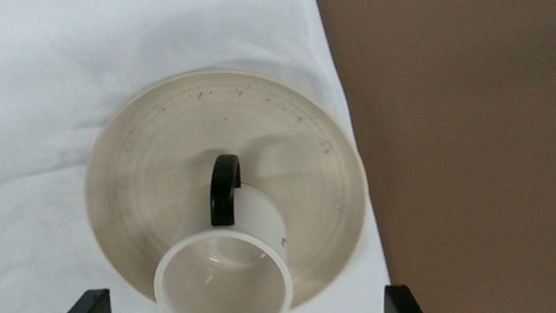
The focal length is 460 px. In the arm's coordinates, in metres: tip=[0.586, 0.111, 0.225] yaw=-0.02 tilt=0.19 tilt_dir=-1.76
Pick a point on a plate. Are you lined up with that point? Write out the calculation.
Plate: pixel (145, 160)
Where the gripper would land: (271, 122)
Error right in the picture ≈ -0.103 m
Error up in the picture ≈ -0.032 m
Picture right, in the arm's axes = (cos(yaw), sin(yaw)) = (cos(-0.02), sin(-0.02)) = (1.000, -0.020)
Picture up, in the arm's axes = (-sin(yaw), cos(yaw)) = (0.020, 1.000)
Move = error right × picture right + error up × picture up = -0.103 × (1.000, -0.020) + (-0.032) × (0.020, 1.000) = (-0.104, -0.030) m
Target = tip + move = (0.586, 0.111) + (-0.104, -0.030) = (0.482, 0.081) m
Length of the move = √((-0.104)² + (-0.030)²) = 0.108 m
Lined up (within 0.02 m)? 0.108 ≥ 0.02, so no
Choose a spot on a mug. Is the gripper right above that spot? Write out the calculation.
Mug: pixel (226, 287)
Where the gripper would land: (271, 122)
Error right in the picture ≈ -0.038 m
Error up in the picture ≈ -0.138 m
Picture right, in the arm's axes = (cos(yaw), sin(yaw)) = (cos(-0.02), sin(-0.02)) = (1.000, -0.020)
Picture up, in the arm's axes = (-sin(yaw), cos(yaw)) = (0.020, 1.000)
Move = error right × picture right + error up × picture up = -0.038 × (1.000, -0.020) + (-0.138) × (0.020, 1.000) = (-0.041, -0.137) m
Target = tip + move = (0.586, 0.111) + (-0.041, -0.137) = (0.545, -0.026) m
Length of the move = √((-0.041)² + (-0.137)²) = 0.143 m
Lined up (within 0.02 m)? 0.143 ≥ 0.02, so no
